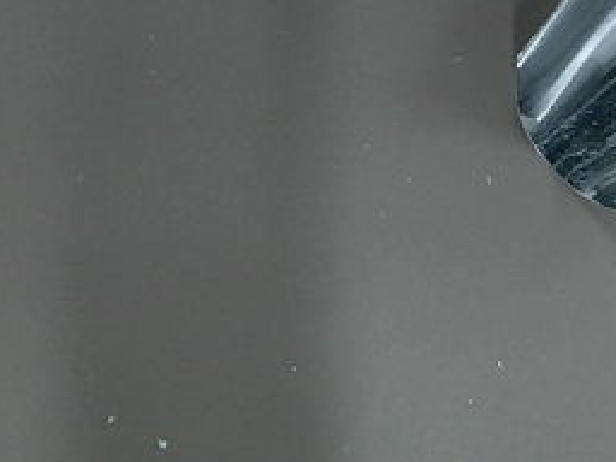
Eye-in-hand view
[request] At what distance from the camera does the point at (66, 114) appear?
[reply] roughly 39.6 cm
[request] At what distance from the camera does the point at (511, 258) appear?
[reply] roughly 38.1 cm
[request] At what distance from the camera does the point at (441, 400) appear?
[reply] roughly 38.8 cm
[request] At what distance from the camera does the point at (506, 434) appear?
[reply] roughly 38.6 cm
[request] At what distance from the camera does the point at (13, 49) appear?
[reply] roughly 39.7 cm
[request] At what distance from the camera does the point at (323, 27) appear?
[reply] roughly 38.3 cm
